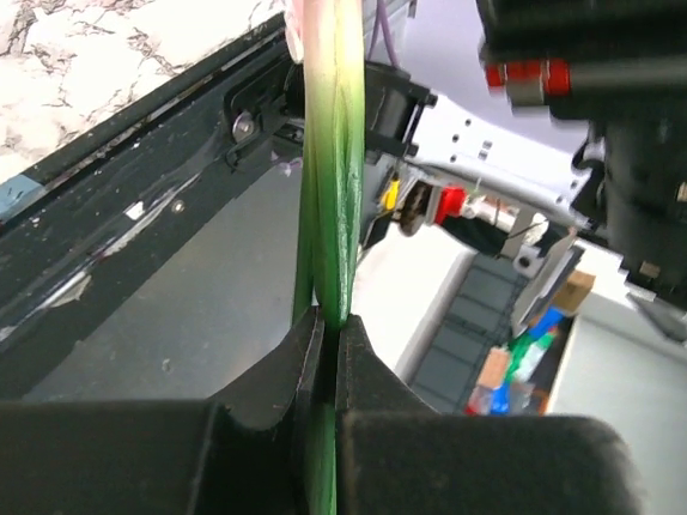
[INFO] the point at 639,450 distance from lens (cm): 242.1
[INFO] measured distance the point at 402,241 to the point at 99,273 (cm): 256.6
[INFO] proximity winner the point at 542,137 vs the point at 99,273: point at 99,273
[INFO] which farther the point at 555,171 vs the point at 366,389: point at 555,171
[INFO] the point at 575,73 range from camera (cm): 10.7
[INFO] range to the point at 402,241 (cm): 287.1
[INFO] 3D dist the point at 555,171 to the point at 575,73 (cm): 35.1
